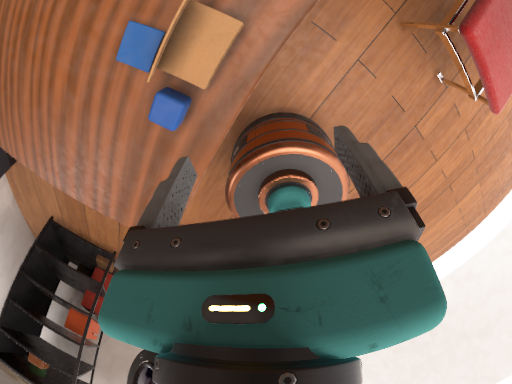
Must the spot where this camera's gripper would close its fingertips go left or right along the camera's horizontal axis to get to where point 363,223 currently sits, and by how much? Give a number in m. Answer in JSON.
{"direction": "right", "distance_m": 0.029}

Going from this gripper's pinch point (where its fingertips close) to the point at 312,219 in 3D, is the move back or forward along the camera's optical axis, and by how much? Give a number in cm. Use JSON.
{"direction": "back", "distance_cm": 8.8}

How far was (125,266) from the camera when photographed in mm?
63

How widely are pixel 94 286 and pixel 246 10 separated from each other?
313.3 cm

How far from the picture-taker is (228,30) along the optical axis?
23.8 cm

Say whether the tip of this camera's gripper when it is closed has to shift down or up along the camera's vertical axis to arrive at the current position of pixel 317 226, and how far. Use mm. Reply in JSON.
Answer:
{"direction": "down", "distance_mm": 41}

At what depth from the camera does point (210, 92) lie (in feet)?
1.088

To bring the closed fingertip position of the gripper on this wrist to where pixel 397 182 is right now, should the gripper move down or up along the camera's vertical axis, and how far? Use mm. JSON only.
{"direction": "down", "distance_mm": 26}

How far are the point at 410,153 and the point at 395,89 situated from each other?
532mm

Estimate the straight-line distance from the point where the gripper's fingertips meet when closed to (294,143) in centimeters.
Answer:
64.0

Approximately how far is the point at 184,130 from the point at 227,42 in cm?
19.4

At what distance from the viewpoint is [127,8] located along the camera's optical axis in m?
0.206

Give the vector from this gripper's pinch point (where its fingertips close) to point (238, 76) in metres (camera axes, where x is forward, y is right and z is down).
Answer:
(0.163, -0.034, -0.169)

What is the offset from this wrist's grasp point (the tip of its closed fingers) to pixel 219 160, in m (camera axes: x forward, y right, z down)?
(1.156, -0.241, -0.175)

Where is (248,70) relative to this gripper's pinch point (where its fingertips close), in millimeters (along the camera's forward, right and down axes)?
(156, -16, -177)

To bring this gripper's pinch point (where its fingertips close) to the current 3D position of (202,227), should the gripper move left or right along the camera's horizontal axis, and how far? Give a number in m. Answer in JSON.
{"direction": "left", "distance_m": 0.023}

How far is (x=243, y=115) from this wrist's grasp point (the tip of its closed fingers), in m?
1.038

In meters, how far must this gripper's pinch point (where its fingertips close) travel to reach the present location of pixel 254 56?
0.240

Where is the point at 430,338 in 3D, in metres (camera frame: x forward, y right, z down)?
(2.631, 4.117, 3.456)

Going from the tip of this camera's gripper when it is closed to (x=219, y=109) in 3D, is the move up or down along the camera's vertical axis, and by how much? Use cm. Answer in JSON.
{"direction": "up", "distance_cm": 12.3}
